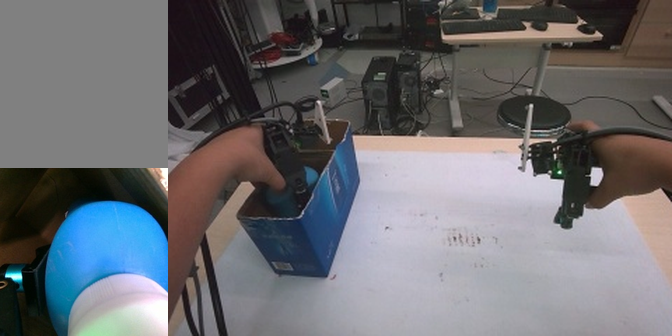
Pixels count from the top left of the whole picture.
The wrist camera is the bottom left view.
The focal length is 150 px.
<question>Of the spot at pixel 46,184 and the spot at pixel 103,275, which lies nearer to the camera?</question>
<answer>the spot at pixel 103,275</answer>
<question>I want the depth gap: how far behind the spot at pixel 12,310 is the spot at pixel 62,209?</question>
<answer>roughly 148 millimeters</answer>
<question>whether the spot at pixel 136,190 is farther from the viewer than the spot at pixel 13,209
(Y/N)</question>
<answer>N</answer>
